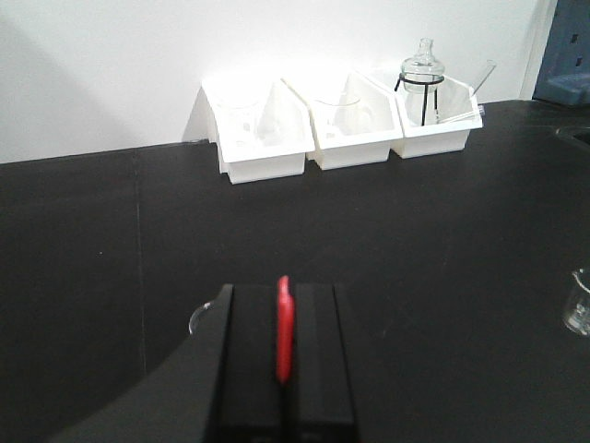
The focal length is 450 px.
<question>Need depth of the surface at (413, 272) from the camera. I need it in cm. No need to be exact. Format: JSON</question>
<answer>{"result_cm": 56}</answer>
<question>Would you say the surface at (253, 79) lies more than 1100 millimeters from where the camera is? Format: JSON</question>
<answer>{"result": false}</answer>
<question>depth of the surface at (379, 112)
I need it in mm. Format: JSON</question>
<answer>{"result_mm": 818}</answer>
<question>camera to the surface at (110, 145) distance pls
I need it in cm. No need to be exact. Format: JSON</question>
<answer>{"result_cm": 88}</answer>
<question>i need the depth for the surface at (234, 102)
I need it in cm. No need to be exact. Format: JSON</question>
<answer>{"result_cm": 88}</answer>
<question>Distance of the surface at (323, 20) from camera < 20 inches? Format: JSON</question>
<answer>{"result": false}</answer>
